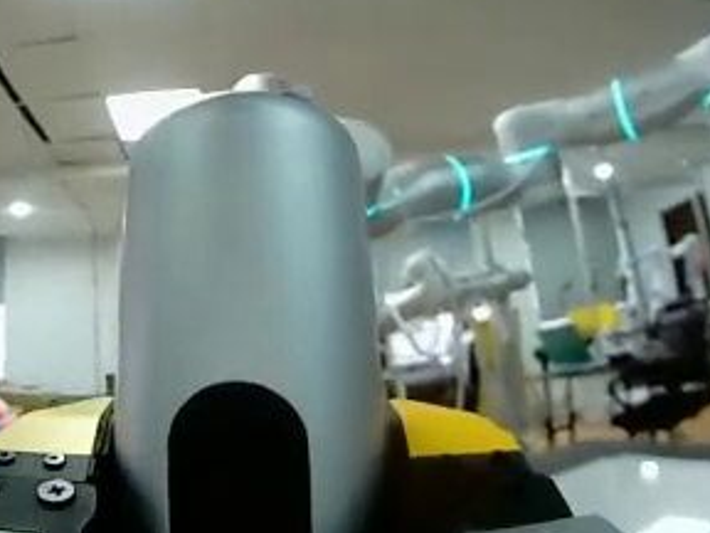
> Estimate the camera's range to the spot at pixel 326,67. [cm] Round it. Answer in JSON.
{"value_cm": 297}
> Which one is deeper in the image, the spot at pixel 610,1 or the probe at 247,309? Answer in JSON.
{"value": "spot at pixel 610,1"}
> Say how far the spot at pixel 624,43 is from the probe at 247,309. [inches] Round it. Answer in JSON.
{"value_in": 157}
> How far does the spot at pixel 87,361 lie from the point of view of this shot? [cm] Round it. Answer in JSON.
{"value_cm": 448}
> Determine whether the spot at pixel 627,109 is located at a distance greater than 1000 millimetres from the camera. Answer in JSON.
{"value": false}
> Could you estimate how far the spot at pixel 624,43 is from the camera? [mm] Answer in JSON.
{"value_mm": 3171}
